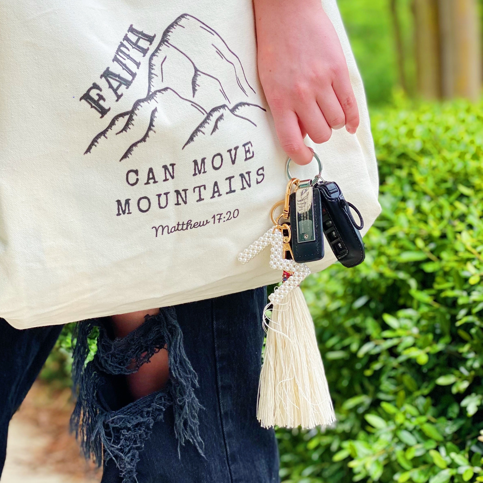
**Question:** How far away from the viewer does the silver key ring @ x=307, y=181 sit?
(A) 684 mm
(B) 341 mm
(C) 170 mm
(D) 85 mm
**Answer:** (A) 684 mm

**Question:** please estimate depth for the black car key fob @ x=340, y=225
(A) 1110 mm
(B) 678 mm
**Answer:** (B) 678 mm

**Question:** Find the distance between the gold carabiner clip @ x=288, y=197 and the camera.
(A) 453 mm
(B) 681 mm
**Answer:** (B) 681 mm

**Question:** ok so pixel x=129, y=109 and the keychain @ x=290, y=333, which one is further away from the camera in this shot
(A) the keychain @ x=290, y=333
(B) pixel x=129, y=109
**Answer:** (A) the keychain @ x=290, y=333

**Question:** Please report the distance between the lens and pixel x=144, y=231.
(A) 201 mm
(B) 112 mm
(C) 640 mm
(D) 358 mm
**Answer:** (C) 640 mm

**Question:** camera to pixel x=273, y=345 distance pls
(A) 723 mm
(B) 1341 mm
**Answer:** (A) 723 mm

